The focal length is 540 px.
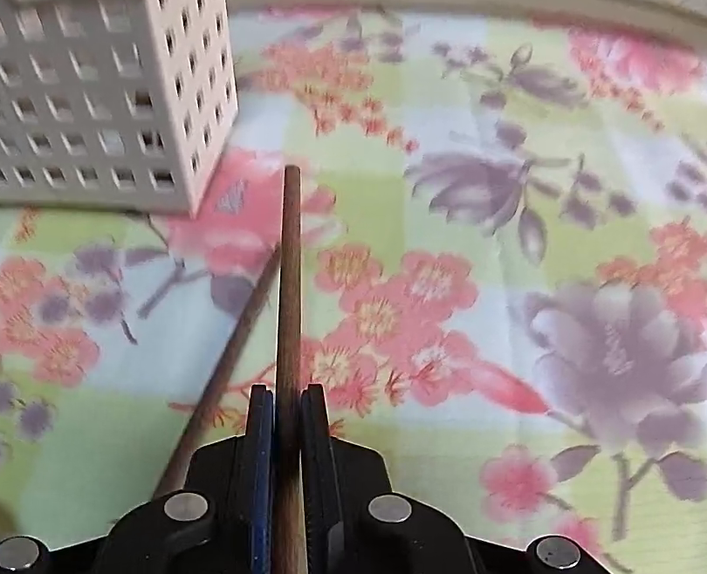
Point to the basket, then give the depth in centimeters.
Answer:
(54, 80), 15.9 centimeters

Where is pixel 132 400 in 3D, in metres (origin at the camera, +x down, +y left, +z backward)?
(0.038, 0.072, -0.164)

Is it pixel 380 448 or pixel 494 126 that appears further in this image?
pixel 494 126

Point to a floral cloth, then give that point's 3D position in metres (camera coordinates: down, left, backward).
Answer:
[630, 307], at (0.009, -0.111, -0.195)

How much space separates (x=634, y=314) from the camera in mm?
193

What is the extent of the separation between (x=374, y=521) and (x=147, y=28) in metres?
0.149

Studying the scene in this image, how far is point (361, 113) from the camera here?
0.872 ft

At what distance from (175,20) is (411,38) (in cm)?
19.8

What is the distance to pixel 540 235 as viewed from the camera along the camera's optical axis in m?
0.217

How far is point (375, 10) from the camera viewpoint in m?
0.328

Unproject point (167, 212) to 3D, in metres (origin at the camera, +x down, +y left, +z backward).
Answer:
(-0.031, 0.077, -0.214)

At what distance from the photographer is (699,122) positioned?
0.934ft

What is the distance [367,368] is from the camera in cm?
17.7

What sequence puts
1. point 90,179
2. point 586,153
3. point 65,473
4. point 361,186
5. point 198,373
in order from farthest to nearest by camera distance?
point 586,153 → point 361,186 → point 90,179 → point 198,373 → point 65,473

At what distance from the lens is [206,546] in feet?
0.238

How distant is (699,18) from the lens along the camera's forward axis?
28.0 centimetres

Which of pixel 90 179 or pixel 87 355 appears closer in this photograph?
pixel 87 355

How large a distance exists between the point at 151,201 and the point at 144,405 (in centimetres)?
8.8
